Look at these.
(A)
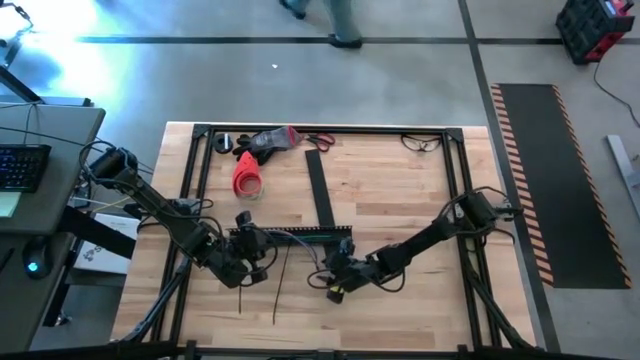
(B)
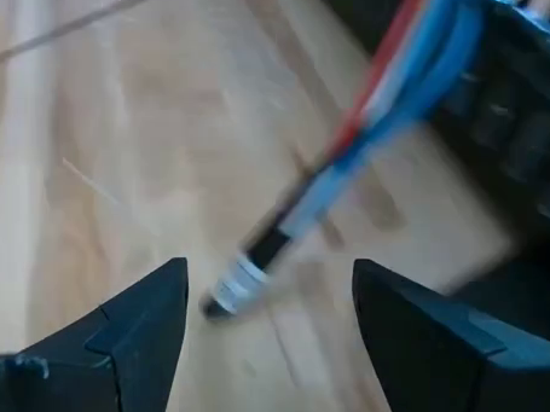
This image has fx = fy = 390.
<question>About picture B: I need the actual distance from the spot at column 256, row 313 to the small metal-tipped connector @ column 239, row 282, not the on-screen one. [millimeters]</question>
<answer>I get 13 mm.</answer>
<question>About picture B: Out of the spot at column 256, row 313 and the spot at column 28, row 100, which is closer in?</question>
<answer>The spot at column 256, row 313.</answer>
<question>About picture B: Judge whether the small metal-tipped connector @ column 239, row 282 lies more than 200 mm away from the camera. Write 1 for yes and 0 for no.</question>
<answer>0</answer>
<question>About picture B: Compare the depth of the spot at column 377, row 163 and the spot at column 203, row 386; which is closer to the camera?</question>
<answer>I'd say the spot at column 203, row 386.</answer>
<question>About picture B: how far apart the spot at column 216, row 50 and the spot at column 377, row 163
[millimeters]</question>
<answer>Approximately 99 mm.</answer>
